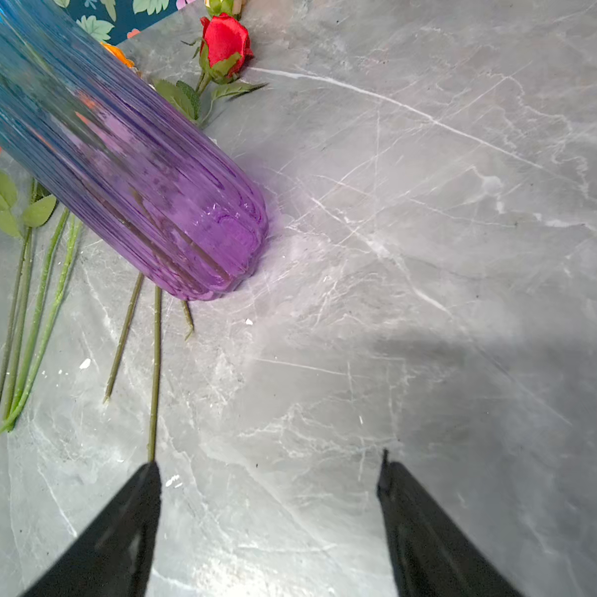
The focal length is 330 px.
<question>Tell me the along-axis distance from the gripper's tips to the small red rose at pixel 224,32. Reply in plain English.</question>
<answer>Along where the gripper points, the separation between its tips and the small red rose at pixel 224,32 is 35.7 cm.</answer>
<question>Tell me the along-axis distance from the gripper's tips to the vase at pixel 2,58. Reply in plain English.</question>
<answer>Along where the gripper points, the separation between its tips and the vase at pixel 2,58 is 12.1 cm.</answer>
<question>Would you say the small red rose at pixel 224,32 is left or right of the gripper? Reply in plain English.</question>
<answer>Compared with the jaws, the small red rose at pixel 224,32 is off to the left.</answer>
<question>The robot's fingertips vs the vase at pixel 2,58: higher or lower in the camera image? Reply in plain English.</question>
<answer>The robot's fingertips are lower in the camera image.</answer>
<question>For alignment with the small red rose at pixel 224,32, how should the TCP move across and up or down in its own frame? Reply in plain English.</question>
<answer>To center the small red rose at pixel 224,32 on the tool axis, the gripper moves 4.1 cm to the left and 15.4 cm up.</answer>
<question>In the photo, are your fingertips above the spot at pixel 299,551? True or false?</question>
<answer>True.</answer>
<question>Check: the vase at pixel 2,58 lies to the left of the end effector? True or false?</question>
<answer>true</answer>
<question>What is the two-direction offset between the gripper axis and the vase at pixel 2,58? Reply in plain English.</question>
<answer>To line the gripper up with the vase at pixel 2,58 in its own frame, it should move 12.0 cm to the left and 10.7 cm up.</answer>
